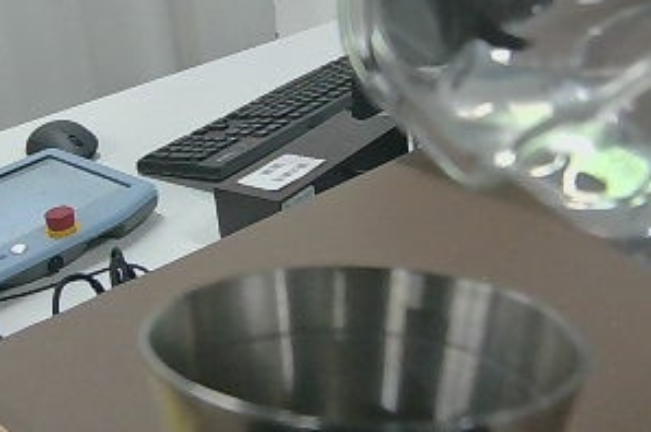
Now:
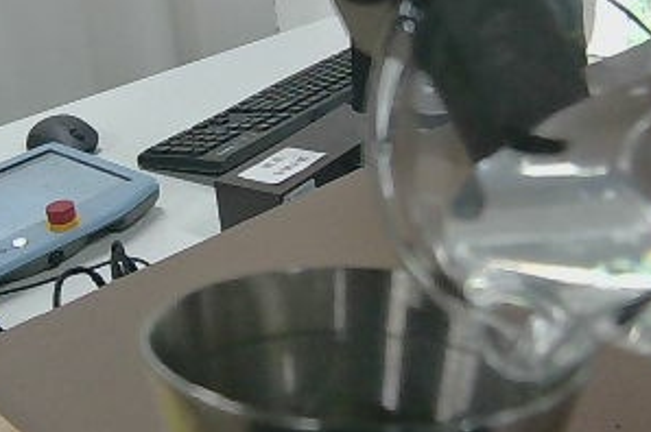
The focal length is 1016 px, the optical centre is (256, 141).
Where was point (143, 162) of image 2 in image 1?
[142, 168]
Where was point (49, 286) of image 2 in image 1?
[47, 293]
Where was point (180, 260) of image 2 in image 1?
[179, 266]
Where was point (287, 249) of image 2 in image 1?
[286, 257]
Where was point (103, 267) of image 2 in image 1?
[102, 274]
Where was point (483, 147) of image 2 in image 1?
moved
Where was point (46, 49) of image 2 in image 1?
[46, 53]
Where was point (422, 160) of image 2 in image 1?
moved
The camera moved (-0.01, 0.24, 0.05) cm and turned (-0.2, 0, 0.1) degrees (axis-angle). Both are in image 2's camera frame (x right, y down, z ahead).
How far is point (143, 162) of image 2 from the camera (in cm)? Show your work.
Same point in image 1: (142, 168)
Lens distortion: small
With the camera's turn undone = (142, 168) rotated by (0.2, 0, -0.1) degrees = (142, 165)
Shift in y = 165 - 162 = 3 px, too small to triangulate
Estimated depth ≈ 117.8 cm
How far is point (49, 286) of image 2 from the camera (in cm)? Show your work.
Same point in image 1: (47, 293)
Lens distortion: small
With the camera's turn undone = (47, 293) rotated by (0.2, 0, -0.1) degrees = (47, 290)
Shift in y = 290 - 286 = 4 px, too small to triangulate
Estimated depth ≈ 92.0 cm
